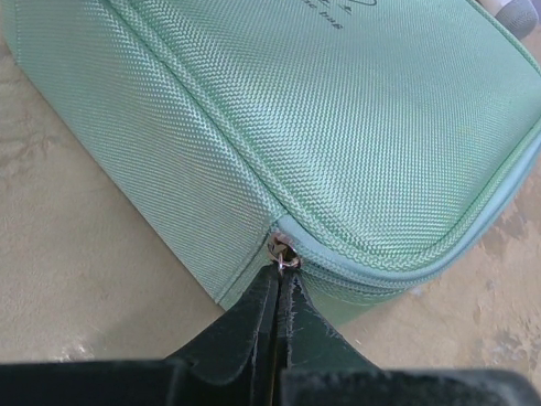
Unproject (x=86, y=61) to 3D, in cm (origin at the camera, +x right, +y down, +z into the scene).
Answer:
(-7.3, -5.7, 17.8)

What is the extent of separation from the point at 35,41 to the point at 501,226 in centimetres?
32.6

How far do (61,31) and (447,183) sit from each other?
0.167m

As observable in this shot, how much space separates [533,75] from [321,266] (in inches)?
7.64

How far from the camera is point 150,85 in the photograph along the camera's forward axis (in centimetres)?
15.3

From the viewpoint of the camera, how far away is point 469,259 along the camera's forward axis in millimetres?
292

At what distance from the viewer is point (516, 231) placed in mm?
329

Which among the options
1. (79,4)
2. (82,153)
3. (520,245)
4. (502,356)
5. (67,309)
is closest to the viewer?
(79,4)

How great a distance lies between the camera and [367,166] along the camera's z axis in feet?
0.485

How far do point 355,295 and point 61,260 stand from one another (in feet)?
0.425

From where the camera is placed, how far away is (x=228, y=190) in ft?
0.478

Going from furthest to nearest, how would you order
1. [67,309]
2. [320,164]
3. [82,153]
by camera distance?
1. [82,153]
2. [67,309]
3. [320,164]

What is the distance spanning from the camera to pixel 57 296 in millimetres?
186

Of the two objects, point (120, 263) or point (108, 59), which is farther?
point (120, 263)

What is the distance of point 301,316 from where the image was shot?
101 millimetres

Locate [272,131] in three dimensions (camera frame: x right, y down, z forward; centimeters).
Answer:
(0.1, -2.3, 14.2)

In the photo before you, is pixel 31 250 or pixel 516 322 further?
pixel 516 322

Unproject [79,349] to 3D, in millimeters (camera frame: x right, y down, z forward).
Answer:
(-77, 59, 179)

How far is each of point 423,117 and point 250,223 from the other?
0.085m

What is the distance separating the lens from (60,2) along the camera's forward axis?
0.172 metres

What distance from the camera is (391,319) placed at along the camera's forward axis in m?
0.243

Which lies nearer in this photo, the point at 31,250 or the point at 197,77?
the point at 197,77

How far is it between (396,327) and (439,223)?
4.48 inches
